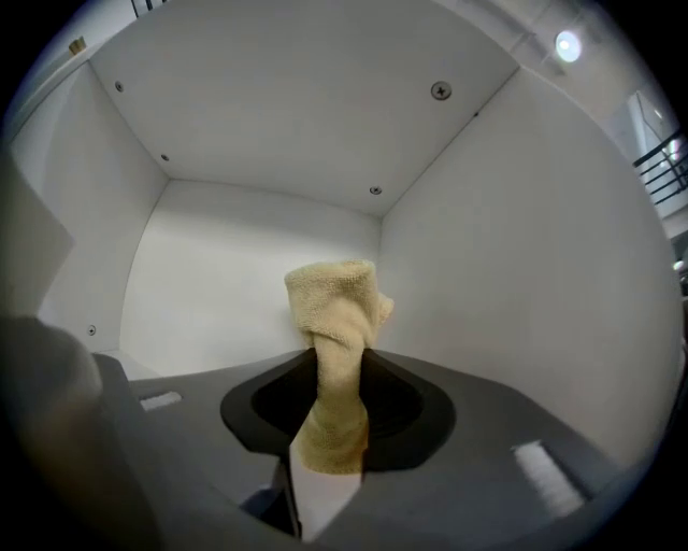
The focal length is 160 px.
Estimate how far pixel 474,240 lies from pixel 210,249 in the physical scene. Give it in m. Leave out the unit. 0.278
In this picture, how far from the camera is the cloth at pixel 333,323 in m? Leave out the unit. 0.091
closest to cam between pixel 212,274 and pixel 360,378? pixel 360,378
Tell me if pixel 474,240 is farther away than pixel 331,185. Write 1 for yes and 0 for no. 0
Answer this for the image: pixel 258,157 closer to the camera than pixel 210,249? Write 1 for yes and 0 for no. 1
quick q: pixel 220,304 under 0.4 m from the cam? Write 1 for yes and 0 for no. 1
